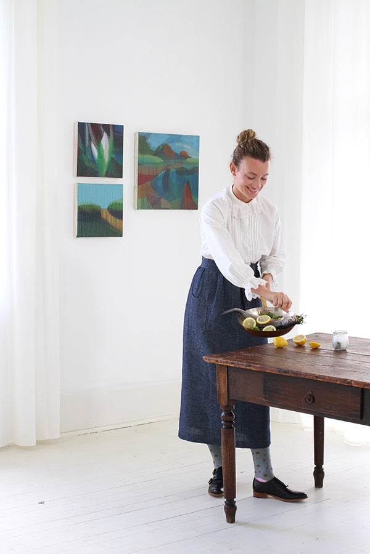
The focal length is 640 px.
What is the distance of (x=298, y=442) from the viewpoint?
3.67m

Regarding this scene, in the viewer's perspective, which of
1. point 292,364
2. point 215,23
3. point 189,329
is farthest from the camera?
point 215,23

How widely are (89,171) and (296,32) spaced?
1.55 metres

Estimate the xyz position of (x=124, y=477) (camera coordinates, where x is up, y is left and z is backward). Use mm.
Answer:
(-996, 302, -3184)

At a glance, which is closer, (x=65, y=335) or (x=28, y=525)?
(x=28, y=525)

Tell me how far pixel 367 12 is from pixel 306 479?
2.56m

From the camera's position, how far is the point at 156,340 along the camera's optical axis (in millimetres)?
4219

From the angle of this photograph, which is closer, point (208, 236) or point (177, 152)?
point (208, 236)

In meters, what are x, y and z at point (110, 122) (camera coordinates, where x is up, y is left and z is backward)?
(0.96, 0.46, -3.96)

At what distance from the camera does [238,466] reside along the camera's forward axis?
3.34 metres

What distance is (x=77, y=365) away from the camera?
12.9ft

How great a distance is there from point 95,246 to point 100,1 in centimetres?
148

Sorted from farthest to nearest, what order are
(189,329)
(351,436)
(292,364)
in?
(351,436) > (189,329) > (292,364)

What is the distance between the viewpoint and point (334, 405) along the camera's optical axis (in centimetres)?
219

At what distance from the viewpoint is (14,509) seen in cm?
280

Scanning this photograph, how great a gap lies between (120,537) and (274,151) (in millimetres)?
2558

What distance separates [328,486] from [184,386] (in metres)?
0.85

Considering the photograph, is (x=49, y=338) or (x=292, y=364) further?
(x=49, y=338)

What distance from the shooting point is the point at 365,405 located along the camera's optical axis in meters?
2.12

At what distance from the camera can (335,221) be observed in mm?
3826

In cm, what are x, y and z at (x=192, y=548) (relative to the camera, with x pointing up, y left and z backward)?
(-103, -3, -244)

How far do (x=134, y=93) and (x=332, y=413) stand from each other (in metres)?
2.57

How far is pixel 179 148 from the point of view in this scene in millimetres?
4180
